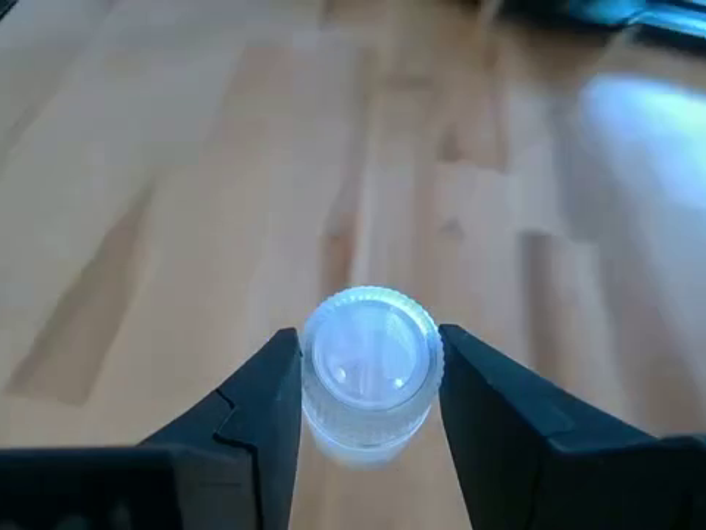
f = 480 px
Of the two, the spot at pixel (219, 131) and the spot at pixel (594, 30), which one is farther back? Reply in plain English.
=> It would be the spot at pixel (594, 30).
Of the two, the spot at pixel (291, 468) and the spot at pixel (197, 374), which one is farther back? Reply in plain English.
=> It would be the spot at pixel (197, 374).
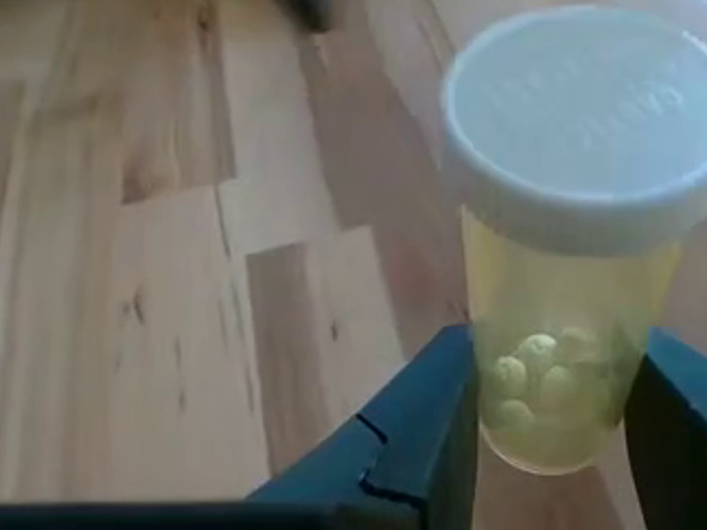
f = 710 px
Of the two, the spot at pixel (360, 340) and the spot at pixel (71, 224), which one is farther back? Reply in plain English.
=> It would be the spot at pixel (71, 224).
Of the two, the spot at pixel (524, 452) and the spot at pixel (106, 454), which one is farther back? Reply in plain English.
=> It would be the spot at pixel (106, 454).
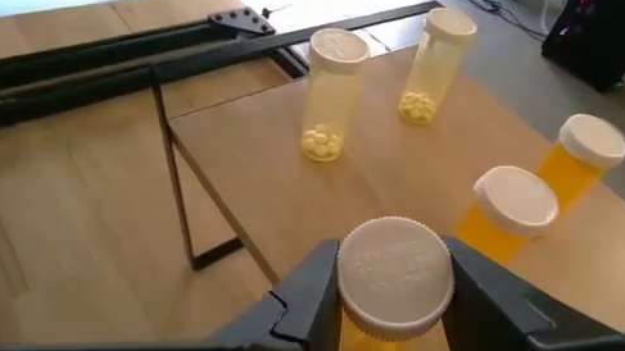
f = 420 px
Of the two, the spot at pixel (199, 213) and the spot at pixel (603, 233), which one is farther back? Reply in plain English.
=> It would be the spot at pixel (199, 213).
Of the two, the spot at pixel (241, 163) and the spot at pixel (562, 172), which one is farther back? Reply in plain English.
=> It would be the spot at pixel (241, 163).
